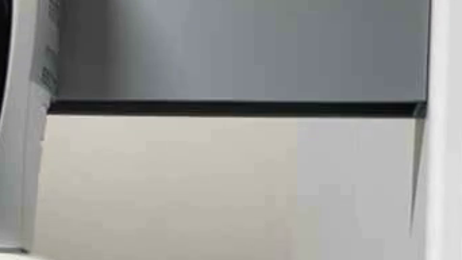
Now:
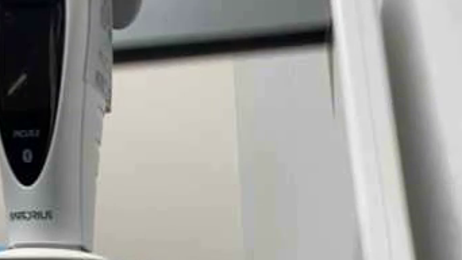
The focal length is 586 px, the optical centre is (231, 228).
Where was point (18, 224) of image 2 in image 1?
moved
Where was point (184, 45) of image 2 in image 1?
[202, 102]
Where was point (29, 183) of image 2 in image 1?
moved
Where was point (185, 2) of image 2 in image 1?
[210, 36]
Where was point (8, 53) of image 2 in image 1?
moved
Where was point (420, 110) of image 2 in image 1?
out of view
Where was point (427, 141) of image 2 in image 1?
out of view
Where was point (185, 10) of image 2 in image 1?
[208, 49]
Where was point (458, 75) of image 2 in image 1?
out of view
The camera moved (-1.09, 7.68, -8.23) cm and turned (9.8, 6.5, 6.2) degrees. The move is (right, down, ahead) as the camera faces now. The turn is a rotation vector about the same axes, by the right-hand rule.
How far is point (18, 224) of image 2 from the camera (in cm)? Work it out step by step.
In image 1: it moved, so can't triangulate
Depth by eye ≈ 12.2 cm
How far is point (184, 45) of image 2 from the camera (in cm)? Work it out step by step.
In image 1: (202, 102)
Lens distortion: small
With the camera's turn undone = (202, 102) rotated by (-9.8, -6.5, -6.2) degrees = (128, 210)
Shift in y = 210 − 45 = 165 px
Pixels from centre = 210 − 228 = -18 px
Depth = (focal length × move down − pixels from centre × move ahead) / shift = (586 × 7.68 − (-18) × (-8.23)) / 165 = (4500.48 − 148.14) / 165 = 4352.34 / 165 = 26.4 cm
